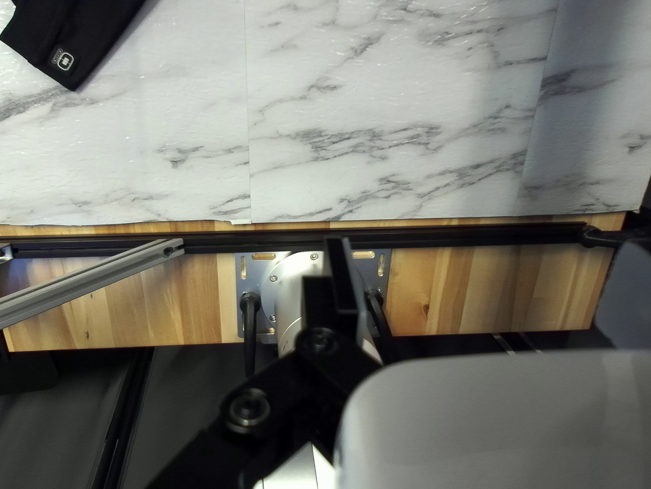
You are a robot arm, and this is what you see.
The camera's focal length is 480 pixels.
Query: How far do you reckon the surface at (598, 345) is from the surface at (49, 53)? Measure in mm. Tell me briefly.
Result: Taking depth into account, the surface at (598, 345) and the surface at (49, 53) are 757 mm apart.
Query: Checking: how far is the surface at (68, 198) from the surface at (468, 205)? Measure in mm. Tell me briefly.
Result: The distance from the surface at (68, 198) to the surface at (468, 205) is 448 mm.
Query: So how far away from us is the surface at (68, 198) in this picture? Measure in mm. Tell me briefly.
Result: The surface at (68, 198) has a depth from the camera of 492 mm.
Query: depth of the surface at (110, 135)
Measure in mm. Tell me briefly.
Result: The distance between the lens and the surface at (110, 135) is 472 mm.
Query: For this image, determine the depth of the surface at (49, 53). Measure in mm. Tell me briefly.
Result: The surface at (49, 53) appears at a camera distance of 426 mm.
